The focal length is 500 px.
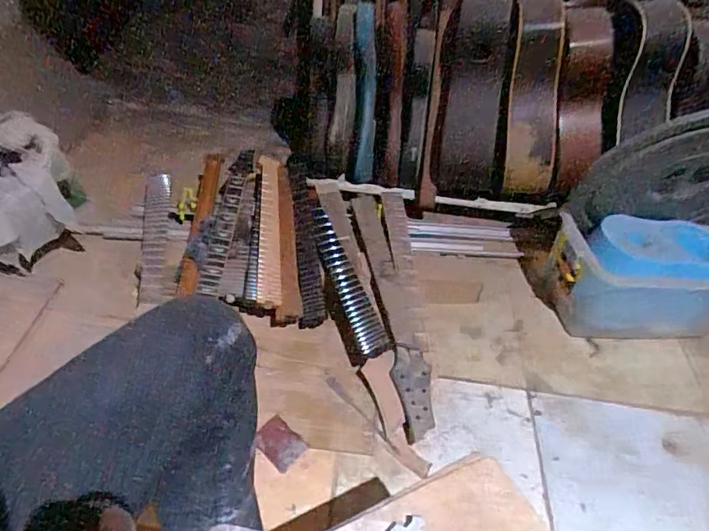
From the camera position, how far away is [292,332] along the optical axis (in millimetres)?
1153

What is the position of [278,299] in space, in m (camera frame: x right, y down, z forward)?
(-0.173, 0.075, 1.119)

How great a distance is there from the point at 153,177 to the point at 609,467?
1.362 metres

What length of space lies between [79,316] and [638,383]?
4.261 feet

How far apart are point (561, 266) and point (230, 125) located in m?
1.121

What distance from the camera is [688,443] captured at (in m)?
1.078

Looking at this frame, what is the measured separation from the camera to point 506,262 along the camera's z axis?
1399mm

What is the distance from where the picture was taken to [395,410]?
3.425 ft

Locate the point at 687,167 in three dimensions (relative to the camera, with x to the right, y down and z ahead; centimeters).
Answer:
(69.3, -20.5, 110.3)

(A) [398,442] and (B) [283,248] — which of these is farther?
(B) [283,248]

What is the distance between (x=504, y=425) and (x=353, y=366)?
33.6 cm

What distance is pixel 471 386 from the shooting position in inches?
44.75

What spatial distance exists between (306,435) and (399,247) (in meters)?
0.581

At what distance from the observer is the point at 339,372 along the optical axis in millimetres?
1107

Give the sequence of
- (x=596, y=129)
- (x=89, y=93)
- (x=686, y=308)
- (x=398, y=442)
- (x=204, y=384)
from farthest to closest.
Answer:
(x=89, y=93), (x=596, y=129), (x=686, y=308), (x=398, y=442), (x=204, y=384)

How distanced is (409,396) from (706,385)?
2.198 feet

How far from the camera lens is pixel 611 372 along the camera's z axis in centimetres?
118.3

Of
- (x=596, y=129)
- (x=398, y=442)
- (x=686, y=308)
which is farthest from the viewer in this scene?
(x=596, y=129)

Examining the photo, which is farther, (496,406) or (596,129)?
(596,129)

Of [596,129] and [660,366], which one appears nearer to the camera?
[660,366]

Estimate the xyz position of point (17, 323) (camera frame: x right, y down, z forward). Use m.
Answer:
(-0.774, 0.134, 1.106)

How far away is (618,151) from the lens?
1.084m

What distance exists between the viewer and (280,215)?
4.273ft
